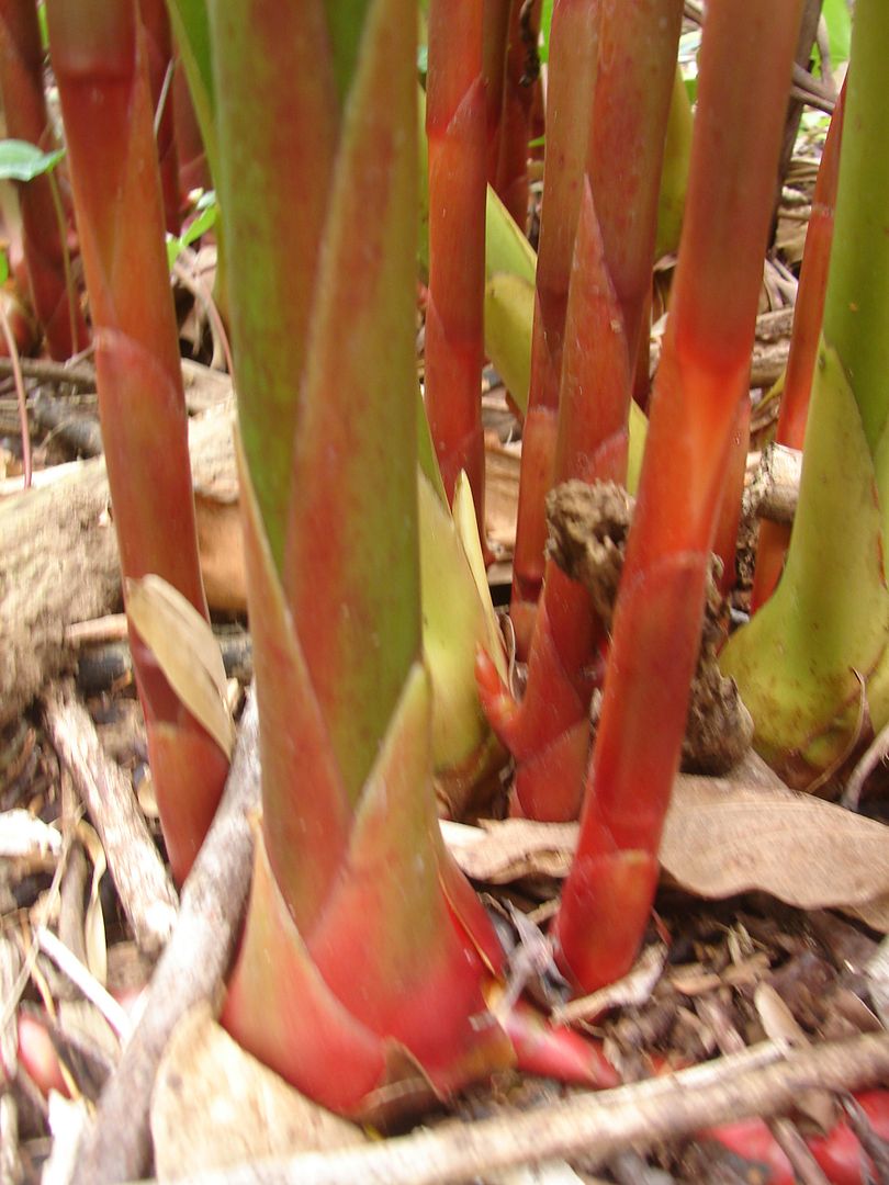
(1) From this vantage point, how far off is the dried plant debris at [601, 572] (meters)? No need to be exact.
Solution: 0.46 m.
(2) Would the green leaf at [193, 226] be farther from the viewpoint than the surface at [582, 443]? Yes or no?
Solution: Yes.
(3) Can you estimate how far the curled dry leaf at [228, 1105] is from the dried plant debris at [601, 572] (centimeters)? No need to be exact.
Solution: 18 cm.
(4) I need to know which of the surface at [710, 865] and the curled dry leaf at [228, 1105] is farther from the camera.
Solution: The surface at [710, 865].
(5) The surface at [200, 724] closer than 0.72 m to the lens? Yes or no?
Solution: Yes.
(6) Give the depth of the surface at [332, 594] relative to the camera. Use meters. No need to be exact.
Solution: 0.38 m.
